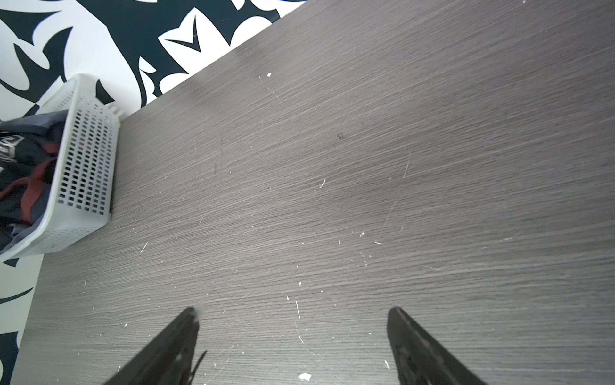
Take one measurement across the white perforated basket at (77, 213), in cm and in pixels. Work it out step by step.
Actual size ~ 36.7 cm
Edges: (51, 251), (94, 82)
Size in pixels = sqrt((94 - 51)**2 + (251 - 82)**2) = 174 px
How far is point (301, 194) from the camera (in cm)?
27.0
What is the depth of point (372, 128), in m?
0.25
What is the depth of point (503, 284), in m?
0.17
